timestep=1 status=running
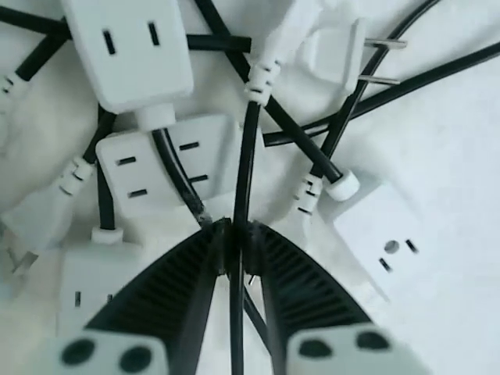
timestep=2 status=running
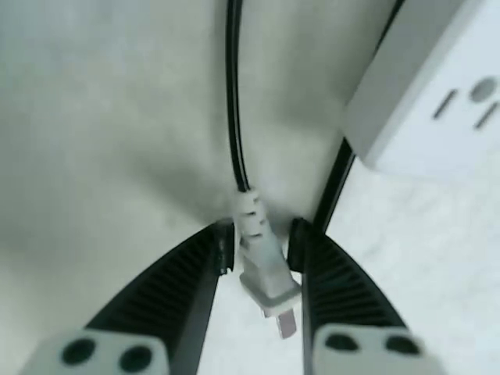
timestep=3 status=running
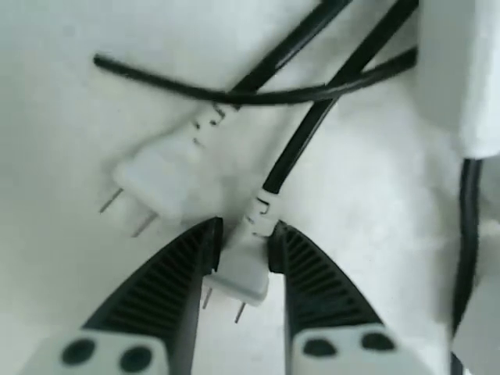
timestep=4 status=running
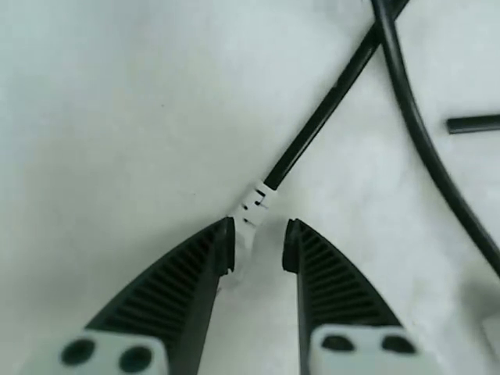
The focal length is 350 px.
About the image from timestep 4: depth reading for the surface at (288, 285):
14.8 centimetres.
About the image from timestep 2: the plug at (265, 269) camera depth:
11.8 centimetres.
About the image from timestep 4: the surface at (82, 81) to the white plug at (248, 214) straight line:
8.9 centimetres.
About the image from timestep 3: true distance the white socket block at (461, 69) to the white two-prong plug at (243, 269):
9.1 centimetres.
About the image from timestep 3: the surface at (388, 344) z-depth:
7.6 centimetres.
